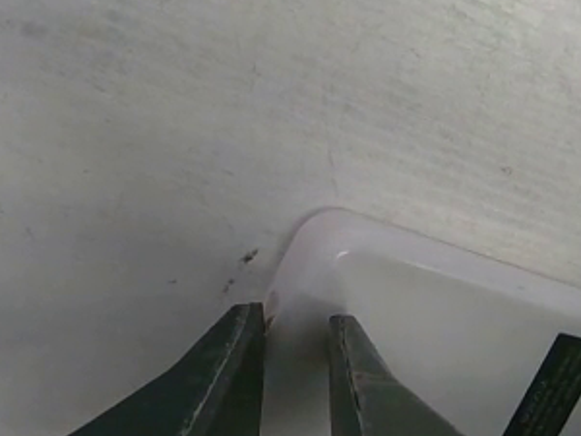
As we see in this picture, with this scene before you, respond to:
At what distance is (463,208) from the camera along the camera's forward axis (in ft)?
0.557

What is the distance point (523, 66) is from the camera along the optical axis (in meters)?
0.161

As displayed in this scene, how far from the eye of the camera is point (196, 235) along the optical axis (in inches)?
5.91

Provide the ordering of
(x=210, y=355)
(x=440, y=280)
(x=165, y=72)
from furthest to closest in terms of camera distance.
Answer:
1. (x=440, y=280)
2. (x=165, y=72)
3. (x=210, y=355)

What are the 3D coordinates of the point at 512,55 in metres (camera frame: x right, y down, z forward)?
(0.047, -0.034, 0.159)

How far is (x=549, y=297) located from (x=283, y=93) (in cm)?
7.8

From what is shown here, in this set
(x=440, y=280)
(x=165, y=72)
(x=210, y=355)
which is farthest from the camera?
(x=440, y=280)

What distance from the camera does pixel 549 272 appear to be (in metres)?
0.186

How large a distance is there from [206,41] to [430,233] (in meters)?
0.066

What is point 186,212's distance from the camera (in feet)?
0.485

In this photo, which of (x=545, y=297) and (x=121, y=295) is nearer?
(x=121, y=295)

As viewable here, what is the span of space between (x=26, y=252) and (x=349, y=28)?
0.073 metres

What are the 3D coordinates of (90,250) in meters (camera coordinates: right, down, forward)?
(-0.037, 0.006, 0.144)

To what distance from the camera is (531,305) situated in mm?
166

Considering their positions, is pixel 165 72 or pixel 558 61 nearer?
pixel 165 72

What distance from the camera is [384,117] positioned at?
6.08 inches

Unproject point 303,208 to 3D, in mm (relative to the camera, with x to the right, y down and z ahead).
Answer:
(3, -2, 156)

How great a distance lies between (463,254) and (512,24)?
0.165 ft

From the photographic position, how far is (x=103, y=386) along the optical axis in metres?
0.156

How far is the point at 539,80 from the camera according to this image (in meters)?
0.164

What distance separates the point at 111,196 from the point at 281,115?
0.035 m

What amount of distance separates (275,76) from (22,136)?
0.152 feet
